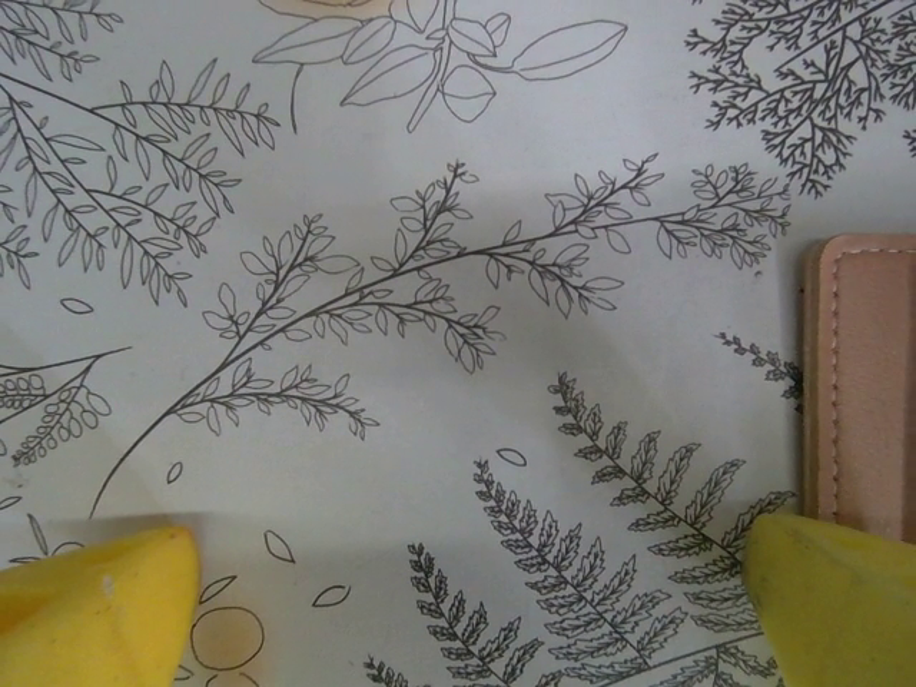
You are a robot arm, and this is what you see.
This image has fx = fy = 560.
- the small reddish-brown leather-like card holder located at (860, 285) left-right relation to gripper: Right
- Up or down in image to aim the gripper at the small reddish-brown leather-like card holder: Up
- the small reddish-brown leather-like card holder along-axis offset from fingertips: 1.8 centimetres
